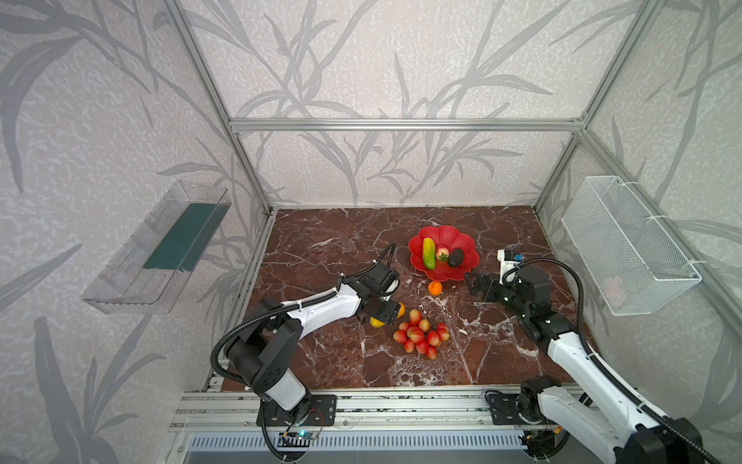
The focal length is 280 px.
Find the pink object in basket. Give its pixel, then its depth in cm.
(612, 289), 75.3 cm
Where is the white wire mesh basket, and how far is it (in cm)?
(630, 272), 78.8 cm
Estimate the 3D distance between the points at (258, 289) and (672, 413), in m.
1.215
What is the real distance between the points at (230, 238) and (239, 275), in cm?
15.2
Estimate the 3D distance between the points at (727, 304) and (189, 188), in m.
1.257
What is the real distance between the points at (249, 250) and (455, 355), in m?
0.869
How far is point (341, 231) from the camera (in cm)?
115.9
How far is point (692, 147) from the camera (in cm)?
64.8
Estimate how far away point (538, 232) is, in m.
1.172
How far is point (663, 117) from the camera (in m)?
0.717
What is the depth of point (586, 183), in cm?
80.4
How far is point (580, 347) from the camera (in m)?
0.536
